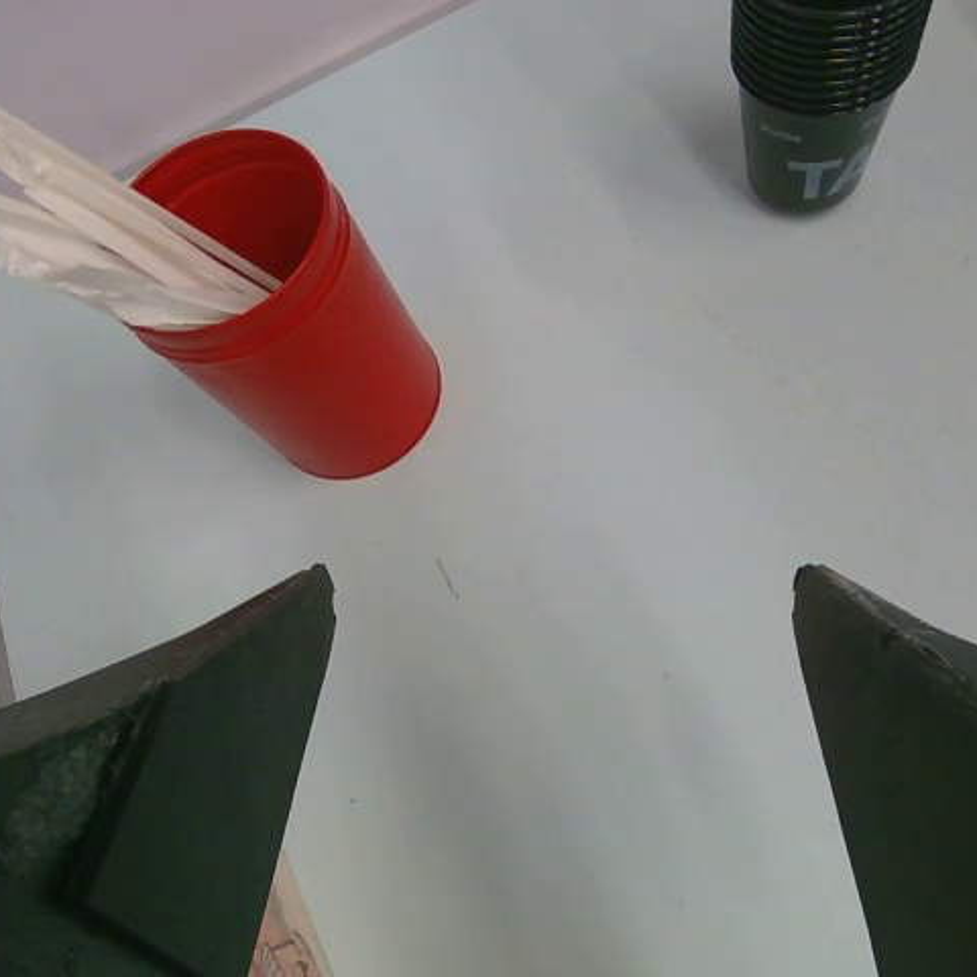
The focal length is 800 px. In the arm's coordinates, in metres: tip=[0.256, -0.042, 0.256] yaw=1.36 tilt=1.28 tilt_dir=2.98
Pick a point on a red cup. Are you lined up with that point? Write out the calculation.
Red cup: pixel (328, 371)
Where the gripper would land if it went straight down: (655, 729)
Gap right in the picture ≈ -0.133 m
Gap up in the picture ≈ 0.149 m
Picture right, in the arm's axes = (cos(yaw), sin(yaw)) = (cos(1.36), sin(1.36)) = (0.209, 0.978)
Picture up, in the arm's axes = (-sin(yaw), cos(yaw)) = (-0.978, 0.209)
Move = gap right × picture right + gap up × picture up = -0.133 × (0.209, 0.978) + 0.149 × (-0.978, 0.209) = (-0.174, -0.099) m
Target = tip + move = (0.256, -0.042) + (-0.174, -0.099) = (0.082, -0.141) m
Length of the move = √((-0.174)² + (-0.099)²) = 0.200 m
Lined up (within 0.02 m)? 0.200 ≥ 0.02, so no
